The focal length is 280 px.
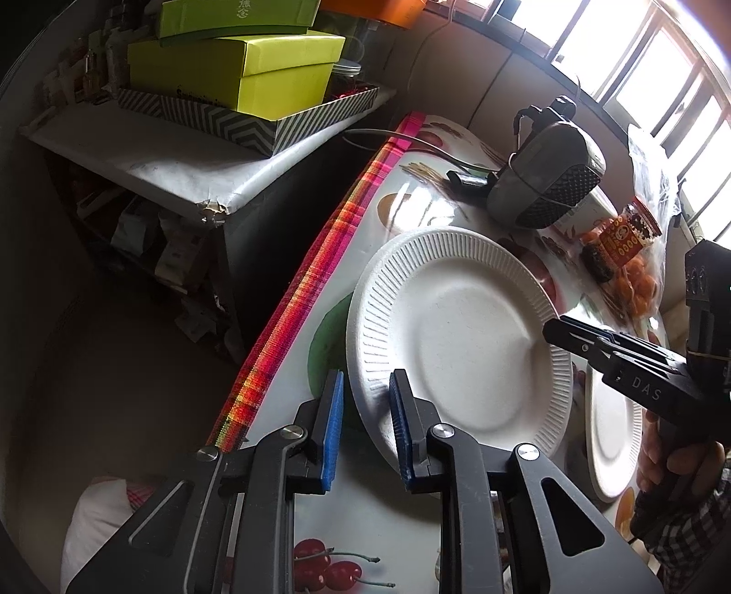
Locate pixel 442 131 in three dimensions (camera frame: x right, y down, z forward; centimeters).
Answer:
(11.5, -25.6, 34.2)

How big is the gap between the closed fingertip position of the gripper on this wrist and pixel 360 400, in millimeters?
15

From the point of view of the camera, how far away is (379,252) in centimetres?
15.5

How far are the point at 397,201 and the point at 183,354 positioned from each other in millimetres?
709

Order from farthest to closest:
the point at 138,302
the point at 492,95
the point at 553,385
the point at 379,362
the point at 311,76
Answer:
1. the point at 138,302
2. the point at 492,95
3. the point at 311,76
4. the point at 553,385
5. the point at 379,362

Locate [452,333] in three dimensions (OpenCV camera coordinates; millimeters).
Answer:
(53, 16, 163)

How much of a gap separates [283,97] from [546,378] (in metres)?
0.339

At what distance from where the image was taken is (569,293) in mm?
248

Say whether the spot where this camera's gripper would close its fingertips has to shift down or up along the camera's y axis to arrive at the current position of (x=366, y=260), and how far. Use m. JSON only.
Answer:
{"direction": "up", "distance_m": 0.063}

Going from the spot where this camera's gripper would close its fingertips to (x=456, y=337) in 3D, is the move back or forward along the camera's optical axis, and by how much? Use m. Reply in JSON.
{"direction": "forward", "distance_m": 0.033}

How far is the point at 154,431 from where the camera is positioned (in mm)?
526

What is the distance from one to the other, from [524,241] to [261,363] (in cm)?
27.5

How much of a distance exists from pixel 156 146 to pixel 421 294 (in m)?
0.279

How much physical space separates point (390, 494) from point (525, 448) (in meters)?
0.076

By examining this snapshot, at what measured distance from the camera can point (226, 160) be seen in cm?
19.4

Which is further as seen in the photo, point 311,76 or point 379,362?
point 311,76

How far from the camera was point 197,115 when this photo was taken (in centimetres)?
19.1

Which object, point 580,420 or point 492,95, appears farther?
point 492,95

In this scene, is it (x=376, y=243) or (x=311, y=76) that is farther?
(x=311, y=76)

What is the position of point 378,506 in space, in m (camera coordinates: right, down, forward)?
(0.007, 0.094, 0.108)

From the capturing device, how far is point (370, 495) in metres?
0.110

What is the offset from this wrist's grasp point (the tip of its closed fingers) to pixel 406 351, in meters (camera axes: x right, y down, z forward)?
(0.023, -0.011, 0.015)

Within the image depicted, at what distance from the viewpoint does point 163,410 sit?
22.14 inches

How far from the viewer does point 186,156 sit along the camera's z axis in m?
0.186

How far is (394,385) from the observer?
10.8cm

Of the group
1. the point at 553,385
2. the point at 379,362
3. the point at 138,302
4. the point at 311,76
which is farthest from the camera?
the point at 138,302

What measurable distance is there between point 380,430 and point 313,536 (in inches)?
2.40
